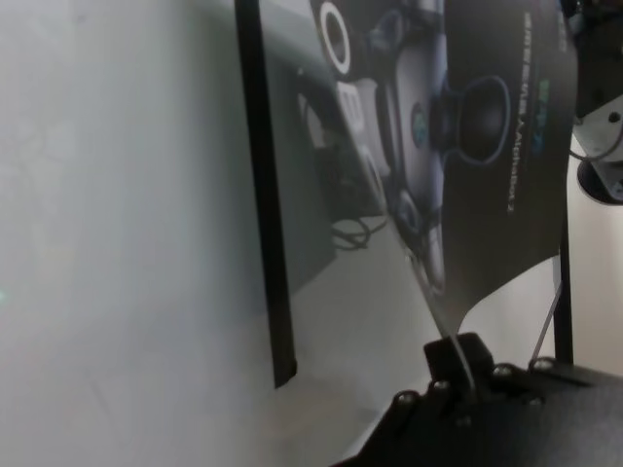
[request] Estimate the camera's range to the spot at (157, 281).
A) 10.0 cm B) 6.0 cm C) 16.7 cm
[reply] C
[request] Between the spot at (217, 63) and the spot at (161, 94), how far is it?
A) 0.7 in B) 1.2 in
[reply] B
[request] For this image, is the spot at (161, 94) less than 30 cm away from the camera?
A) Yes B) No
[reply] A
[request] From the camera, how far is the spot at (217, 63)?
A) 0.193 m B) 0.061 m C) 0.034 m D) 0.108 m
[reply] A
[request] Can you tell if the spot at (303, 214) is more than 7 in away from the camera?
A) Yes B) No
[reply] A
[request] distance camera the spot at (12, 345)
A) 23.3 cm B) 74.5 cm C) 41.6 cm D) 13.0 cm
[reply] D
